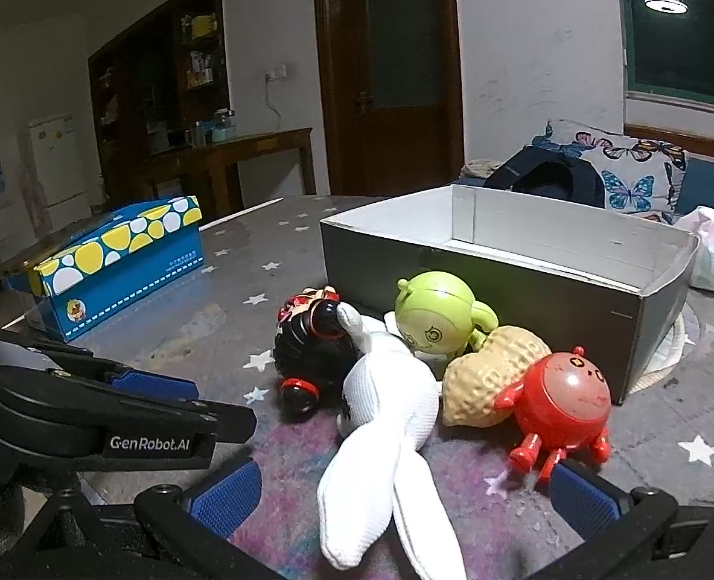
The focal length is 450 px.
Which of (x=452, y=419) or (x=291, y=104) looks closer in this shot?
(x=452, y=419)

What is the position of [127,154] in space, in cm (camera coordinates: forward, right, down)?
(389.7, -227.9, -140.1)

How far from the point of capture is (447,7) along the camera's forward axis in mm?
1889

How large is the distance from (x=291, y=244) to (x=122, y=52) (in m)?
4.309

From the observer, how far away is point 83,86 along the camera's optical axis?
368.1cm

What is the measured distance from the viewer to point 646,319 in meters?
0.206

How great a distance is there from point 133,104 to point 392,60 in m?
2.806

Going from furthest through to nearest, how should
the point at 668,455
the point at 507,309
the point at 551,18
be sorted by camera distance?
the point at 551,18
the point at 507,309
the point at 668,455

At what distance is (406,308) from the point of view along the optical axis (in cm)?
25.0

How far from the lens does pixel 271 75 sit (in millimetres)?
2633

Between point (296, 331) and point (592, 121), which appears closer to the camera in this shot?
point (296, 331)

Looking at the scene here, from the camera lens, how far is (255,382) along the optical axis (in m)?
0.293

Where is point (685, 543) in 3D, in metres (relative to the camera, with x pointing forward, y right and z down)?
(0.061, 0.066, 0.049)

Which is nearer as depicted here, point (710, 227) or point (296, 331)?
point (296, 331)

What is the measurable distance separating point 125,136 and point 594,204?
418.5cm

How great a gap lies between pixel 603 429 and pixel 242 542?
0.177 meters

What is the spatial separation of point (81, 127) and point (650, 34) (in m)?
4.807

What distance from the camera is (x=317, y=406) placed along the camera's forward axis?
0.261 meters

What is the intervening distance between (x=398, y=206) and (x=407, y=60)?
231.3 centimetres

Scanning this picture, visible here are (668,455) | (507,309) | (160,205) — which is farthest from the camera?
(160,205)

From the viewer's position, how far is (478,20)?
1.853 m

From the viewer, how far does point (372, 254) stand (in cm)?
34.7

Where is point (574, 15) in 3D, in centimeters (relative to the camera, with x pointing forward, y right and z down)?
(159.6, 92.8, -130.7)
